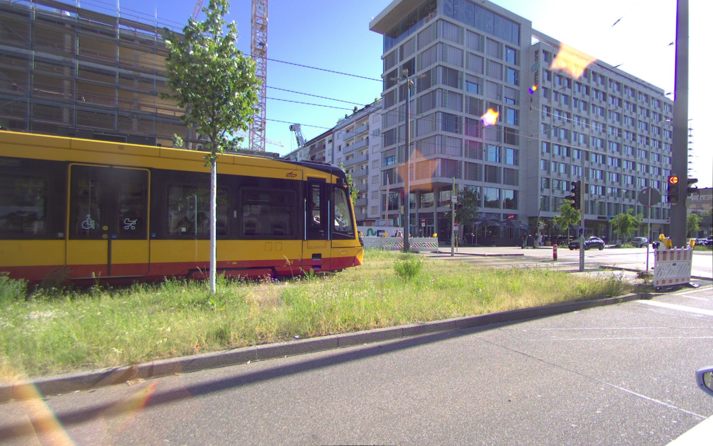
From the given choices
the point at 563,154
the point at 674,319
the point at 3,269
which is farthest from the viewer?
the point at 563,154

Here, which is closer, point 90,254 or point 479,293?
point 479,293

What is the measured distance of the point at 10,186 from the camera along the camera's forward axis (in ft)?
23.9

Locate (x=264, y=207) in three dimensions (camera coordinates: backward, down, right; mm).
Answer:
(-9757, -463, -2514)

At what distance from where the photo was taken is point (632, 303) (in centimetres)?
774

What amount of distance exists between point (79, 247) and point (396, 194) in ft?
194

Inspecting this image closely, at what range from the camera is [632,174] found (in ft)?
244

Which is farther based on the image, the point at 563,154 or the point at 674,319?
the point at 563,154

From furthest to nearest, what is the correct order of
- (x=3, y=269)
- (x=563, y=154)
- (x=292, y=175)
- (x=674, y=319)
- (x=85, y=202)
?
(x=563, y=154) > (x=292, y=175) > (x=85, y=202) > (x=3, y=269) > (x=674, y=319)

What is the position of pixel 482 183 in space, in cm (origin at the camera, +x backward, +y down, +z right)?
(-5477, -612, 1845)

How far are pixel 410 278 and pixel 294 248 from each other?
3271 mm

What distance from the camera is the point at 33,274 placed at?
24.6 feet

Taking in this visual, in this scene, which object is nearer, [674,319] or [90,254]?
[674,319]

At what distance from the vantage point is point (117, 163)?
8.17 m

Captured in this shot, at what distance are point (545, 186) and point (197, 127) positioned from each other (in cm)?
6278

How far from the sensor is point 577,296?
7.70m

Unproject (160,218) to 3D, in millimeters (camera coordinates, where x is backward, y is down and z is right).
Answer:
(-8513, -159, -4636)

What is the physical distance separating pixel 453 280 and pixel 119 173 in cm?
813

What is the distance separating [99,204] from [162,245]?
149 centimetres

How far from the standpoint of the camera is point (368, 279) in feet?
30.8

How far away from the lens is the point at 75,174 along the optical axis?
307 inches

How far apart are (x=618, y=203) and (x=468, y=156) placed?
1565 inches

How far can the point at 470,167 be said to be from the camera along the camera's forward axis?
53762 mm
